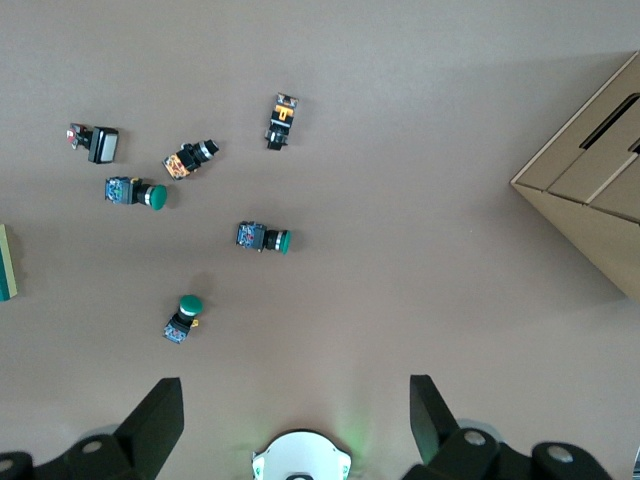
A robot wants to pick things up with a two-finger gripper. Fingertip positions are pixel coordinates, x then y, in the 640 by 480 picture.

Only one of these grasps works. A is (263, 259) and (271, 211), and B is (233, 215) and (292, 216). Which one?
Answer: A

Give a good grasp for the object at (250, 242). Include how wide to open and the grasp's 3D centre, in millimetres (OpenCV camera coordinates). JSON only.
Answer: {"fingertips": [[235, 236], [293, 234]], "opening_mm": 90, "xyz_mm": [-90, -10, 603]}

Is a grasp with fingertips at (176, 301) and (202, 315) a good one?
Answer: Yes

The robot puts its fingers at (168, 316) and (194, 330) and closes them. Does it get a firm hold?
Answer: Yes

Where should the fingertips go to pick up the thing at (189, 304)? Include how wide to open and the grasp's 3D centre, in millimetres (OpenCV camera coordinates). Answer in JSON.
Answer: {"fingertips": [[171, 308], [203, 325]], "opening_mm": 61, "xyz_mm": [-225, 125, 643]}

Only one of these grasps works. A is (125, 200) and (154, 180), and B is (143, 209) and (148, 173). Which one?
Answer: B

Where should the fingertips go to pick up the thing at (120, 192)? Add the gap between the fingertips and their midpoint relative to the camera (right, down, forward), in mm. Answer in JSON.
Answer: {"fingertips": [[139, 208], [140, 172]], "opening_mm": 56, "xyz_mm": [-273, -77, 577]}

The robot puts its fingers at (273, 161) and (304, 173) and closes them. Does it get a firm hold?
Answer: No

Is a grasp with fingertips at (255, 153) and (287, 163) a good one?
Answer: No

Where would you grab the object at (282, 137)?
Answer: [[265, 117], [298, 129]]

